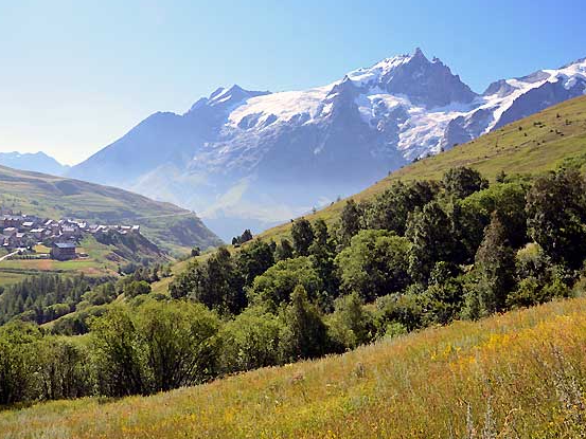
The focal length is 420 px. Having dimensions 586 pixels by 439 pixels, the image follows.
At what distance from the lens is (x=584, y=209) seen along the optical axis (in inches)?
2156

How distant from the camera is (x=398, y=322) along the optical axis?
56.5 m

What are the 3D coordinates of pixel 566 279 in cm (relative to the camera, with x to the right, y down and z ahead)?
(2799, 620, 4351)

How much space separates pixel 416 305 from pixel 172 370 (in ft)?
108

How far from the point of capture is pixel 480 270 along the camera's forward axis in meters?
50.5

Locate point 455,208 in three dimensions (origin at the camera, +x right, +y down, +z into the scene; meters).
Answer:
(28.22, -1.83, 73.34)

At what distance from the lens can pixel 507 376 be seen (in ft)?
28.5

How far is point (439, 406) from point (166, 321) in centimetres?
4084

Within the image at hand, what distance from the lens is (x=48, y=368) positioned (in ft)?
199

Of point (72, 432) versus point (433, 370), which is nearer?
point (433, 370)

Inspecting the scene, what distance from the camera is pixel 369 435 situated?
7627mm

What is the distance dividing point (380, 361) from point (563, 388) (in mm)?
8945

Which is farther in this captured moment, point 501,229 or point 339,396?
point 501,229

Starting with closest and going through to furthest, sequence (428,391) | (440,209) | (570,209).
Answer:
(428,391)
(570,209)
(440,209)

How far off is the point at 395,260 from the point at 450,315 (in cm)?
2611

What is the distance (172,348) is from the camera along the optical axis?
4563cm

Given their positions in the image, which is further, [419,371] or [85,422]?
[85,422]

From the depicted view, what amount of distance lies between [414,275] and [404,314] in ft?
46.7

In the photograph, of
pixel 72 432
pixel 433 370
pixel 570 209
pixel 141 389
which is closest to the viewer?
pixel 433 370

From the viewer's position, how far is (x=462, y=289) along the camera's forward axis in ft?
187

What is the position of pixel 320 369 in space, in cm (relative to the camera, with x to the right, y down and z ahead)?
(106, 582, 1611)

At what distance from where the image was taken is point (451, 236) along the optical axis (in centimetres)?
7119

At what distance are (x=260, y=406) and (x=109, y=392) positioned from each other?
39.5m
